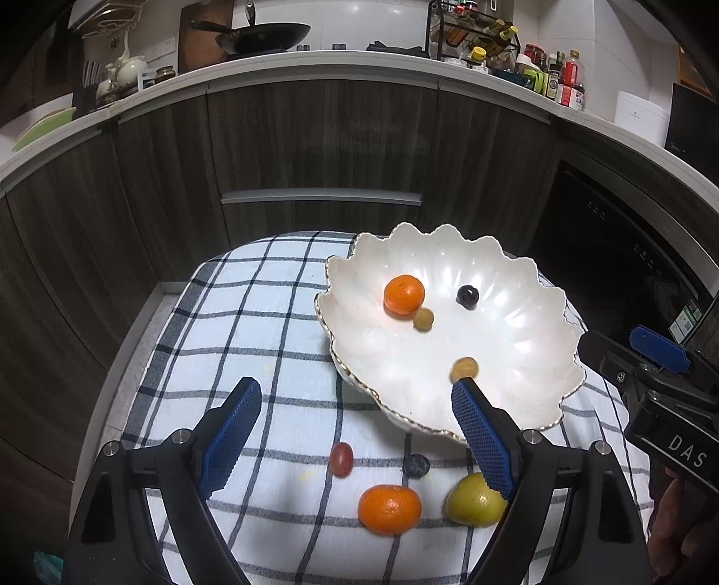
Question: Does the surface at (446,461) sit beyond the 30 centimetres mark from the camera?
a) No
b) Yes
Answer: a) No

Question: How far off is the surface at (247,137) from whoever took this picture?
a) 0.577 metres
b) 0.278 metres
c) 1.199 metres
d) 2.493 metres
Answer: a) 0.577 metres

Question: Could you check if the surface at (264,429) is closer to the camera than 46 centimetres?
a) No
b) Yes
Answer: b) Yes

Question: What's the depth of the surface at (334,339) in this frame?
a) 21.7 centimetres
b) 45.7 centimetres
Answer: a) 21.7 centimetres

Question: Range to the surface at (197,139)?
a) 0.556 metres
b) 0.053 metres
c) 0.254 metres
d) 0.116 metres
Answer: a) 0.556 metres

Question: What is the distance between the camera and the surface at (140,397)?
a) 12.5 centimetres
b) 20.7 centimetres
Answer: b) 20.7 centimetres

